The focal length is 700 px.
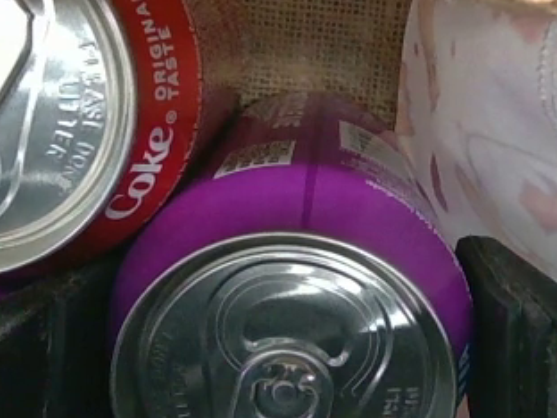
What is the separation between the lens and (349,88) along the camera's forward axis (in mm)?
208

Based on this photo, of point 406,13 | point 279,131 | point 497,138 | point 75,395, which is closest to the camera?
point 75,395

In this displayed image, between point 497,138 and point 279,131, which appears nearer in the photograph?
point 497,138

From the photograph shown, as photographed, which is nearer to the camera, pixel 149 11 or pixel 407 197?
pixel 149 11

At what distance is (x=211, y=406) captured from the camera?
0.105 m

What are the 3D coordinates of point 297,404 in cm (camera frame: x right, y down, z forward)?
(0.3, 2.8, 10.4)

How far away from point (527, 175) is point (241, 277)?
47 mm

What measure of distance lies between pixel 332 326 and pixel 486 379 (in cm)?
2.2

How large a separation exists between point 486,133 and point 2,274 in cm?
8.1

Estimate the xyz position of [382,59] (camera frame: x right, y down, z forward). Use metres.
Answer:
(0.031, -0.044, 0.204)

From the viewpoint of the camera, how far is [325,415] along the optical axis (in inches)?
4.11

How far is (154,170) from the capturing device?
0.104 meters

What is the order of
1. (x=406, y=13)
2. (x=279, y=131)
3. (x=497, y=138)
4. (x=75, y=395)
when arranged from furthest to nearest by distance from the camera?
(x=406, y=13), (x=279, y=131), (x=497, y=138), (x=75, y=395)

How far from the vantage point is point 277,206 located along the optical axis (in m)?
0.104

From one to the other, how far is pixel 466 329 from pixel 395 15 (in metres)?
0.121

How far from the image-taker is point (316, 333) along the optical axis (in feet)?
0.330

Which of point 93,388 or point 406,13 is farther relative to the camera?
point 406,13

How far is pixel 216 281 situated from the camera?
0.327 ft

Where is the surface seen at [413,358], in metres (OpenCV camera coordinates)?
(0.020, 0.022, 0.102)

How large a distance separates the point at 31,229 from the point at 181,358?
0.093ft

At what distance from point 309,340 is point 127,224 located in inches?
1.28

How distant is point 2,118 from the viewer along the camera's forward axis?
0.098m

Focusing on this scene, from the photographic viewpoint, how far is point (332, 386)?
103 millimetres
